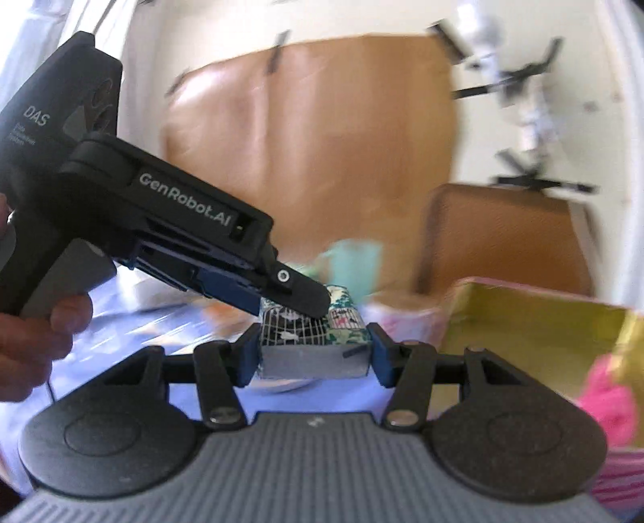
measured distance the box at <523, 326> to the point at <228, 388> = 0.45 metres
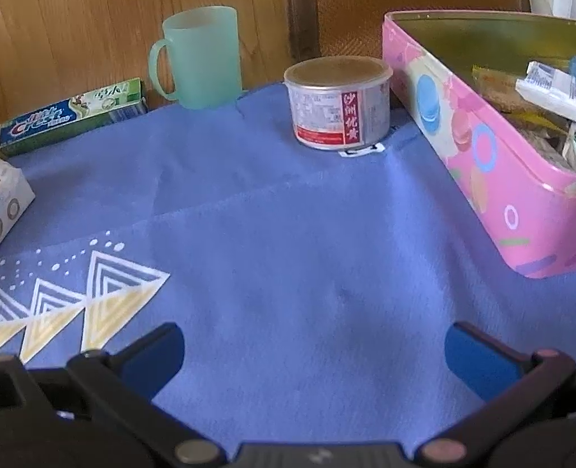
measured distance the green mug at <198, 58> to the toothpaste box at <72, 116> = 0.17 metres
